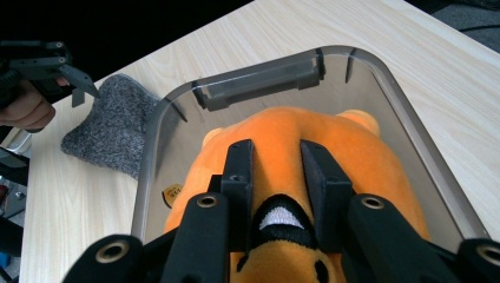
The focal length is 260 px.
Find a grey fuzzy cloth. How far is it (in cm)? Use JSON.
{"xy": [105, 142], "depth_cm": 31.8}
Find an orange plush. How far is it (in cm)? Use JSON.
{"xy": [282, 260], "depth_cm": 6.8}
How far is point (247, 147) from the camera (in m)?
0.093
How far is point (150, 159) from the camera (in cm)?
16.7
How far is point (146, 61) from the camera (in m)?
0.444
